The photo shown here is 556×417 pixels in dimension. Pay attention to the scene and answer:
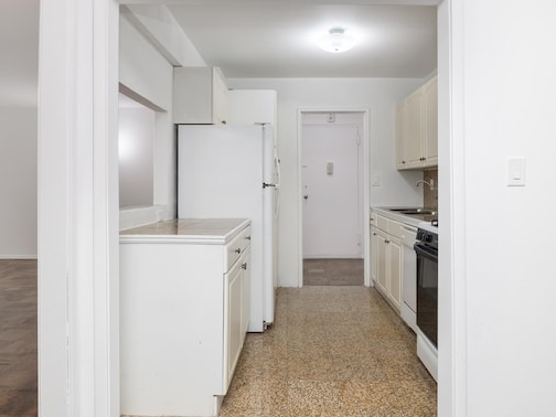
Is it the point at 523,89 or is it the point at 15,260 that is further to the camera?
the point at 15,260

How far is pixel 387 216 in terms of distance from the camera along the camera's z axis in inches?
139

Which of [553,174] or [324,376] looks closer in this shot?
[553,174]

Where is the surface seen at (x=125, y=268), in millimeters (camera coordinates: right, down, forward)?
(-719, 283, 1902)

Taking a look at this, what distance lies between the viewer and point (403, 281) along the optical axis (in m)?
3.00

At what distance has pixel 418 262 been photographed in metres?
2.44

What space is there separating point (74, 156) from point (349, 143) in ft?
16.6

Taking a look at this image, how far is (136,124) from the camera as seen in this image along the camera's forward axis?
19.4ft

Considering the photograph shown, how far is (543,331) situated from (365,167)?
2.98m

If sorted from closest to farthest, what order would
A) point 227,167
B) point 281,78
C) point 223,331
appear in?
point 223,331, point 227,167, point 281,78

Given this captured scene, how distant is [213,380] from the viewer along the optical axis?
1911mm

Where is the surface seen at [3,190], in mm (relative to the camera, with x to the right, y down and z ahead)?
(-4017, -273, 5982)

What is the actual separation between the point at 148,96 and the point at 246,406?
1903 mm

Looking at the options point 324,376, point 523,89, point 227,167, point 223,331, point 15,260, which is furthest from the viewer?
point 15,260

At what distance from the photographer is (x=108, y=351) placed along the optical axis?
1588 millimetres

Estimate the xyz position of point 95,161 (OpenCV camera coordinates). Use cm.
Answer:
(-70, -18, 154)

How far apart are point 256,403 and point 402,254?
5.32 feet

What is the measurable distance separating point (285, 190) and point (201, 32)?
187cm

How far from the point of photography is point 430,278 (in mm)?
2234

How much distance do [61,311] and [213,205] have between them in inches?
57.6

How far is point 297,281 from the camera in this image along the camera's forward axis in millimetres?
4376

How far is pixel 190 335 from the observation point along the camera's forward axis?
190 cm

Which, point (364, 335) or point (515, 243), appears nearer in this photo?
point (515, 243)
